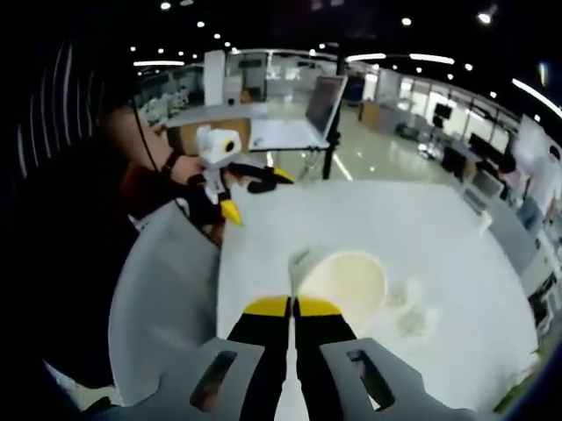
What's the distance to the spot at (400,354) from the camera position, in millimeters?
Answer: Maybe 240 millimeters.
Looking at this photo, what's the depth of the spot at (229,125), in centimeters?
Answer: Roughly 162.9 centimeters.
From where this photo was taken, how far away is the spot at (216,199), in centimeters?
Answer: Looks like 29.1 centimeters.
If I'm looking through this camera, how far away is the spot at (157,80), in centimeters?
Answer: About 393.6 centimeters from the camera.
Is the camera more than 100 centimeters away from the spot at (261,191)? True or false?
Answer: false
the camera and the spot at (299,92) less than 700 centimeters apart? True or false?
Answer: true
